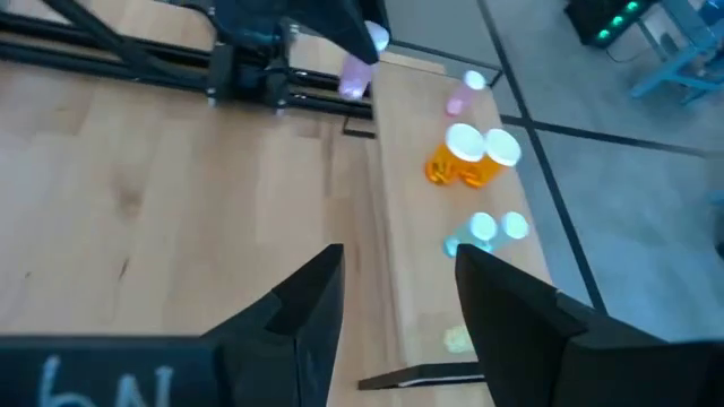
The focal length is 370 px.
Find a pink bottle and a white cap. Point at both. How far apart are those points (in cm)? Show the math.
Pink bottle: at (473, 80), depth ≈ 46.7 cm
White cap: at (464, 137), depth ≈ 40.1 cm
Offset across the image ≈ 8.9 cm
Depth offset = 46.7 - 40.1 = 6.6 cm
Total distance = sqrt(offset across the image^2 + depth offset^2) = sqrt(8.9^2 + 6.6^2) = 11.1 cm
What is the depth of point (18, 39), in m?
0.520
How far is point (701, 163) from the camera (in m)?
2.616
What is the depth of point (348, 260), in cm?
52.0
